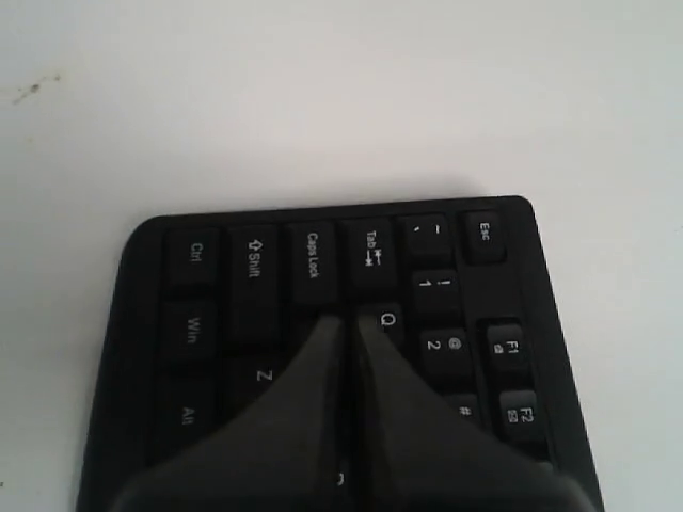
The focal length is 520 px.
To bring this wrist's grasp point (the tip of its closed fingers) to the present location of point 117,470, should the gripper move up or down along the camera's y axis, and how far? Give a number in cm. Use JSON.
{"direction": "down", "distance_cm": 3.2}

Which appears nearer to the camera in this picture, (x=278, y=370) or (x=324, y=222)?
(x=278, y=370)

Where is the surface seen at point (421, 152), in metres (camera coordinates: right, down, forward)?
(0.032, -0.033, 0.212)

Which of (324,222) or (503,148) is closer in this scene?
(324,222)

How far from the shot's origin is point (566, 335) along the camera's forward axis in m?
0.185

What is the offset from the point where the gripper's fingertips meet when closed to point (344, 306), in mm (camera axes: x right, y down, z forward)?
(0, -11, 45)

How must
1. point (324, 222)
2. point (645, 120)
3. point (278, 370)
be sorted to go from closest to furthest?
point (278, 370), point (324, 222), point (645, 120)

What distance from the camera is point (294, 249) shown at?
0.561ft

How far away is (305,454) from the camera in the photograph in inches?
2.46

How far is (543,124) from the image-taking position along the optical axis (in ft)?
0.723

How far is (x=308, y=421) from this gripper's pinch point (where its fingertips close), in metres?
0.049

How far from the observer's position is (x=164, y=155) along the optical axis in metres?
0.205

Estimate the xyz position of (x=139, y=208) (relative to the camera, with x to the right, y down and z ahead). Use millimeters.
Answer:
(-74, -10, 195)

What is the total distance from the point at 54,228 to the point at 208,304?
2.81 inches

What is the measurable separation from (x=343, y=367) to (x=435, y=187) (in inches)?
4.82

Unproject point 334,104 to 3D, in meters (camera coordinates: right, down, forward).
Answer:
(-0.003, -0.055, 0.219)

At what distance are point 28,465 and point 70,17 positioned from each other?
179mm

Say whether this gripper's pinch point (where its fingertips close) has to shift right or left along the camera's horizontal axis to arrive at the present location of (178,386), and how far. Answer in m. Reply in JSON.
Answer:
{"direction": "left", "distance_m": 0.049}

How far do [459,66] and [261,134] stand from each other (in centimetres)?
9.2

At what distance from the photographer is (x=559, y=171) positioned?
212 millimetres

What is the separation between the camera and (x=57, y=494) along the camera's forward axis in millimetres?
157

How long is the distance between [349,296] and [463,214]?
4.9 cm

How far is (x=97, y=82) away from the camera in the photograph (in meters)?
0.217

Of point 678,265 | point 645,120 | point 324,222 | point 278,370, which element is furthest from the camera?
point 645,120

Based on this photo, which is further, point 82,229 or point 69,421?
point 82,229

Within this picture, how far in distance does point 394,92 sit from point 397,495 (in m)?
0.193

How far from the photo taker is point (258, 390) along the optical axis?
0.502 ft
